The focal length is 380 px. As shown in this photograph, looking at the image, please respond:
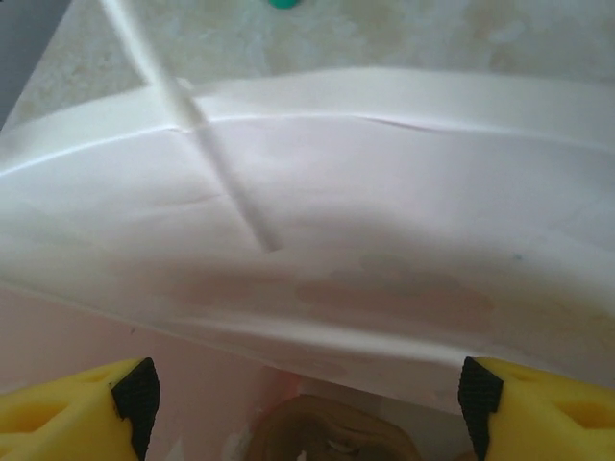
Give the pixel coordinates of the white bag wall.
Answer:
(384, 221)

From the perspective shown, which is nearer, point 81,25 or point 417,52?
point 417,52

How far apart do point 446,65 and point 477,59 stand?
0.023 meters

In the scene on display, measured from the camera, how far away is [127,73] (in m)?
0.425

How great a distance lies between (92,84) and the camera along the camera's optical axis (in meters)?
0.440

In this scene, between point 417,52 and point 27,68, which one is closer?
point 417,52

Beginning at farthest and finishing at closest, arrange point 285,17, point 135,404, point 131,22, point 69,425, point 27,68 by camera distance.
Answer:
point 27,68 → point 131,22 → point 285,17 → point 135,404 → point 69,425

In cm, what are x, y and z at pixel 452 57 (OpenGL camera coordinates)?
(11.8, 14.5, -30.6)

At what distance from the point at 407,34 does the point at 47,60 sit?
448mm

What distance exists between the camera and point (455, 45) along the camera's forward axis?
0.307 m

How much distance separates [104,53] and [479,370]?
1.698ft

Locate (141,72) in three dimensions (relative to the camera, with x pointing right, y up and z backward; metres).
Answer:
(-0.185, 0.181, -0.418)

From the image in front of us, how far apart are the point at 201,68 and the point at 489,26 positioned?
0.272m

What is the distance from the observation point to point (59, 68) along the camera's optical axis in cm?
46.6

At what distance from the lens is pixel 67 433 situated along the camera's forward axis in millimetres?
61

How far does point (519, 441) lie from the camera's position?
2.75 inches

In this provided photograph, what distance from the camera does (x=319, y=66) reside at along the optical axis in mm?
344

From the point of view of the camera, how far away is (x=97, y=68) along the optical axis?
1.453 feet
